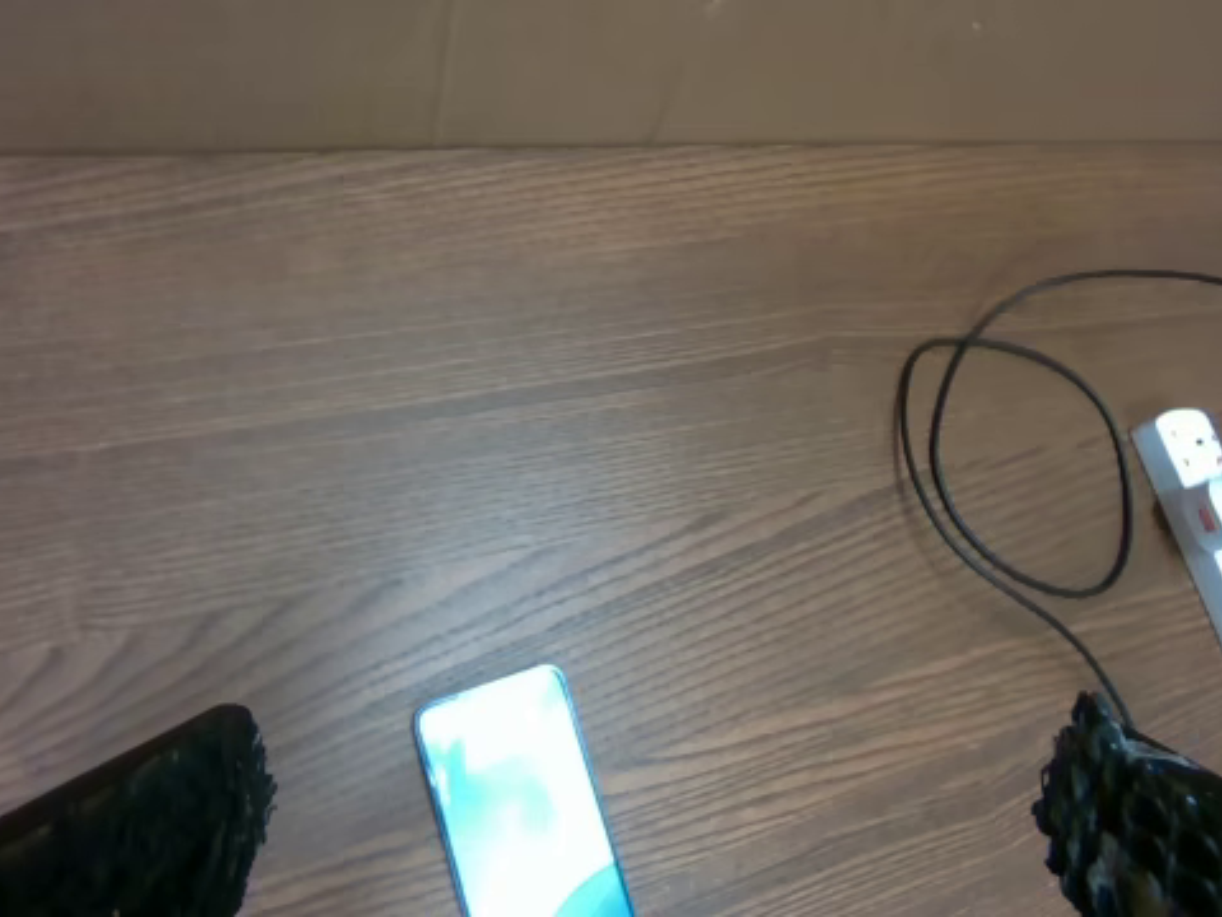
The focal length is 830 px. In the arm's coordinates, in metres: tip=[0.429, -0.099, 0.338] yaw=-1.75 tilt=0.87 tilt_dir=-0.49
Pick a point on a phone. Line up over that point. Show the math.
Phone: at (497, 734)
Spot straight below the gripper: (424, 761)
Error right in the picture ≈ 0.034 m
Error up in the picture ≈ 0.013 m
Picture right, in the arm's axes = (cos(yaw), sin(yaw)) = (cos(-1.75), sin(-1.75)) = (-0.178, -0.984)
Picture up, in the arm's axes = (-sin(yaw), cos(yaw)) = (0.984, -0.178)
Move = error right * picture right + error up * picture up = 0.034 * (-0.178, -0.984) + 0.013 * (0.984, -0.178) = (0.007, -0.036) m
Goal = tip + move = (0.429, -0.099) + (0.007, -0.036) = (0.436, -0.135) m
Distance to move = sqrt(0.007^2 + (-0.036)^2) = 0.037 m
Lined up before moving (within 0.02 m)? 0.037 >= 0.02, so no
